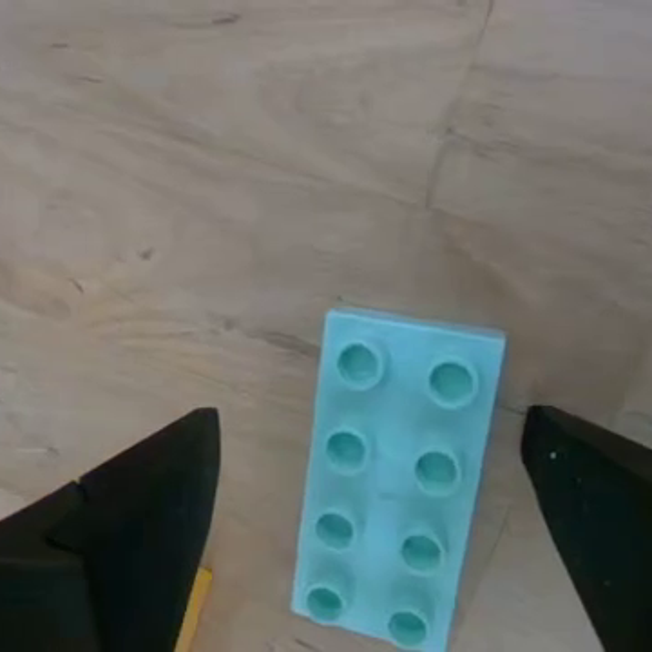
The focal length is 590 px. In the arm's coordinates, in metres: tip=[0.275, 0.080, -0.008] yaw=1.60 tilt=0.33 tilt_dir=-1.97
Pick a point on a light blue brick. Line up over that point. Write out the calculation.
Light blue brick: at (408, 377)
Where the gripper would land: (372, 428)
Offset right in the image ≈ 0.007 m
Offset up in the image ≈ 0.013 m
Image right, in the arm's axes = (cos(yaw), sin(yaw)) = (cos(1.60), sin(1.60)) = (-0.029, 1.000)
Image up, in the arm's axes = (-sin(yaw), cos(yaw)) = (-1.000, -0.029)
Move = offset right × image right + offset up × image up = 0.007 × (-0.029, 1.000) + 0.013 × (-1.000, -0.029) = (-0.013, 0.007) m
Goal = tip + move = (0.275, 0.080) + (-0.013, 0.007) = (0.262, 0.087) m
Distance to move = √((-0.013)² + 0.007²) = 0.015 m
Lined up already (within 0.02 m)? 0.015 < 0.02, so yes
